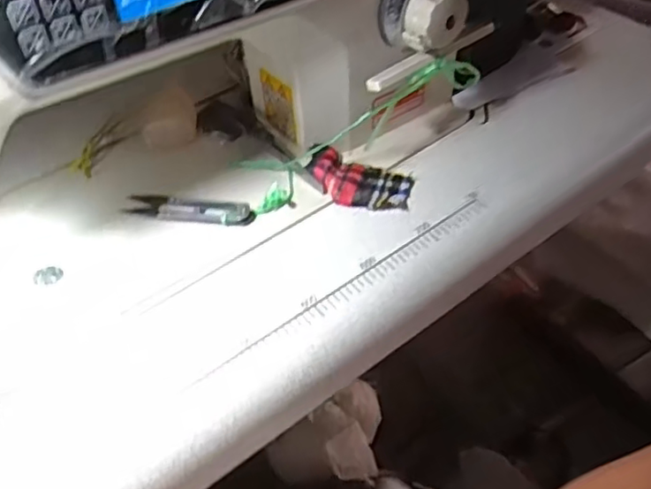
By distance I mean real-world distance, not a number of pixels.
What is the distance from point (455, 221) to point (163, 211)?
0.210 metres

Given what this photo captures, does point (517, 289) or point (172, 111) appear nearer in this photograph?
point (172, 111)

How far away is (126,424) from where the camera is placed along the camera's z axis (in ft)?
1.186

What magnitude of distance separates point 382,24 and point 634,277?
0.347 m

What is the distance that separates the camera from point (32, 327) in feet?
1.320

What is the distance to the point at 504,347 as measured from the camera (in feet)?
3.433

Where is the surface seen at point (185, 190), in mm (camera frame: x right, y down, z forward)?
(-105, -41, 481)

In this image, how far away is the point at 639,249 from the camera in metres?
0.599

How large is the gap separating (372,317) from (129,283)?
0.166 m

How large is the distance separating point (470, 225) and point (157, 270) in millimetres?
219

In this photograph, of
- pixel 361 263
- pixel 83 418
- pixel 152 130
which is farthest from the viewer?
pixel 152 130

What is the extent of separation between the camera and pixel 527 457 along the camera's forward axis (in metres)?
0.898

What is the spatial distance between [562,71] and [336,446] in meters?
0.368

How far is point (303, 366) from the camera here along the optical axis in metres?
0.382

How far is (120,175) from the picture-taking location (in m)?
0.495

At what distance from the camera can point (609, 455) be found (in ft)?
2.790

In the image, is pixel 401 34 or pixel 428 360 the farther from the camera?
pixel 428 360

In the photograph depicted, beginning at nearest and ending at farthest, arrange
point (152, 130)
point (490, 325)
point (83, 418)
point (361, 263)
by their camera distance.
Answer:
point (83, 418), point (361, 263), point (152, 130), point (490, 325)

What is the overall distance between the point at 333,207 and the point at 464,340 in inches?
27.25

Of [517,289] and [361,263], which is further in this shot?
[517,289]

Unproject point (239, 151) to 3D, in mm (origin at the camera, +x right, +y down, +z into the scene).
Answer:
(-68, -73, 506)

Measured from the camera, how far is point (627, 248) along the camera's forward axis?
0.604 meters

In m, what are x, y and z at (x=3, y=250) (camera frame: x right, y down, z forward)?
(-0.222, 0.004, 0.440)
